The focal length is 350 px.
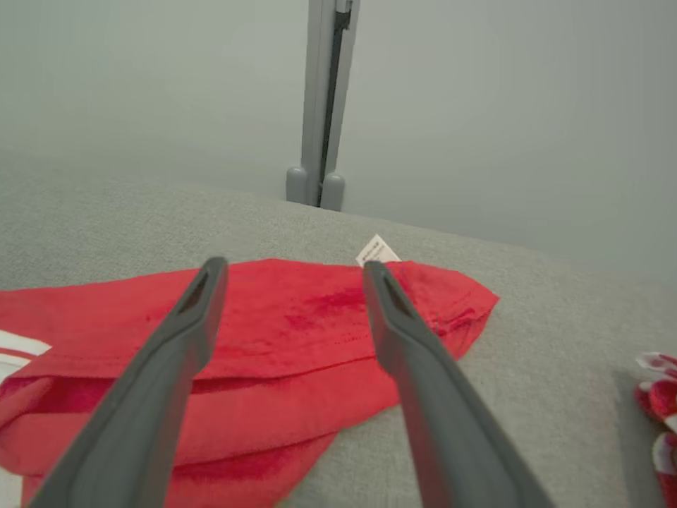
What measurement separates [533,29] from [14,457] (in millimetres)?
592

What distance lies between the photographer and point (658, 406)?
0.203 m

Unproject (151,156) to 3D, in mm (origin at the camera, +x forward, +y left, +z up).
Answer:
(664, 383, 200)

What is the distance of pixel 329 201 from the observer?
25.30 inches

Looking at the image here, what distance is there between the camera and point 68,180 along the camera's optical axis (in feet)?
1.102

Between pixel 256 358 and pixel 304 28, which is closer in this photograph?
pixel 256 358

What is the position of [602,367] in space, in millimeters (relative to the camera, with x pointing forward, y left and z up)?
(251, -179, -78)

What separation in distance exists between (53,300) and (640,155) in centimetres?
67.9

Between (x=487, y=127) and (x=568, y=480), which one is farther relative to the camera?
(x=487, y=127)

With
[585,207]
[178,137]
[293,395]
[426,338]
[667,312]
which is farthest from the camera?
[178,137]

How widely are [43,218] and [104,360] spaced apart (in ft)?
0.664

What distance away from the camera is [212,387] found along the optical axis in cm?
17.7

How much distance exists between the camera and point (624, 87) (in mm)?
446

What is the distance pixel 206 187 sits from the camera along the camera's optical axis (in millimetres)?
361

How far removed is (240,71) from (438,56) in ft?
0.950

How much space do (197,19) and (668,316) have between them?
644mm

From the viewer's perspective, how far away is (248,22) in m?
0.469

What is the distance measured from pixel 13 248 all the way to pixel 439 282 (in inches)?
13.24

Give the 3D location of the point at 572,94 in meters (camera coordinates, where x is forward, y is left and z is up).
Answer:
(0.462, -0.296, 0.204)

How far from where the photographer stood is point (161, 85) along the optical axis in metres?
0.553

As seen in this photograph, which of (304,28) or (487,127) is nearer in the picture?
(304,28)

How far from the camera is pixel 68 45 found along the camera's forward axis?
0.534 m

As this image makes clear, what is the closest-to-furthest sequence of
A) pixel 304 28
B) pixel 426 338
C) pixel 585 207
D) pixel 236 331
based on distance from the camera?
pixel 426 338, pixel 236 331, pixel 304 28, pixel 585 207
